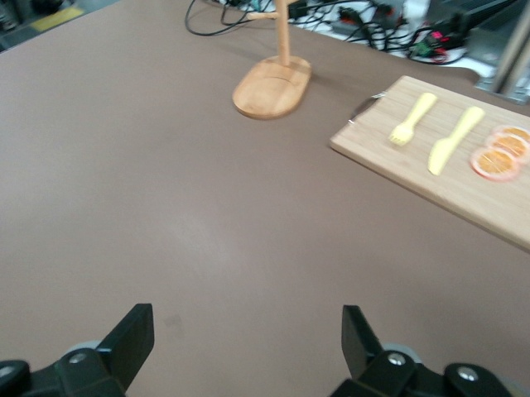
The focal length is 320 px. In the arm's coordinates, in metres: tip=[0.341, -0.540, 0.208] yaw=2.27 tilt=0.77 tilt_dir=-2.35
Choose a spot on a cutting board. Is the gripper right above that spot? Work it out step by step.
Cutting board: at (431, 186)
Spot straight below the gripper: (279, 390)
Gap right in the image ≈ 0.227 m
Gap up in the image ≈ 0.243 m
Image right, in the arm's axes = (cos(yaw), sin(yaw)) = (cos(2.27), sin(2.27)) = (-0.644, 0.765)
Image up, in the arm's axes = (-sin(yaw), cos(yaw)) = (-0.765, -0.644)
Move = gap right * image right + gap up * image up = 0.227 * (-0.644, 0.765) + 0.243 * (-0.765, -0.644) = (-0.332, 0.017) m
New position = tip + move = (0.341, -0.540) + (-0.332, 0.017) = (0.009, -0.523) m
Distance to move = sqrt((-0.332)^2 + 0.017^2) = 0.332 m
Lined up (within 0.02 m)? 0.332 >= 0.02, so no
